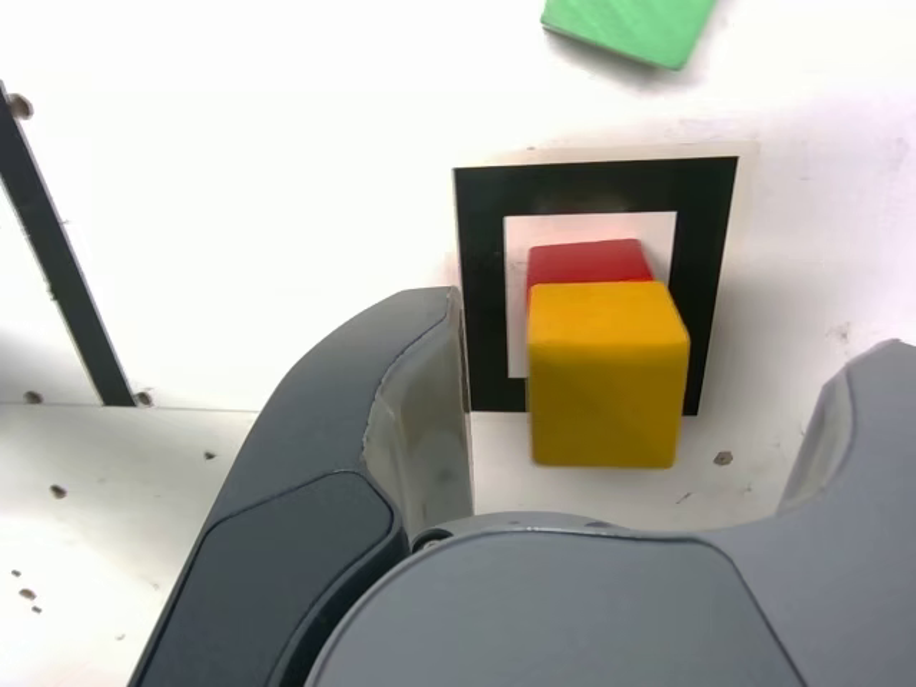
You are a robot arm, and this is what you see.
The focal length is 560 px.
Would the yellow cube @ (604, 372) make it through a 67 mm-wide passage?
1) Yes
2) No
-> 1
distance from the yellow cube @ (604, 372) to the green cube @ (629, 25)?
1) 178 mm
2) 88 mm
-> 2
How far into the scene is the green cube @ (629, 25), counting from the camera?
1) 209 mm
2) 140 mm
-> 2
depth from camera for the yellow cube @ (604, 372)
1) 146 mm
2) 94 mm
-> 1
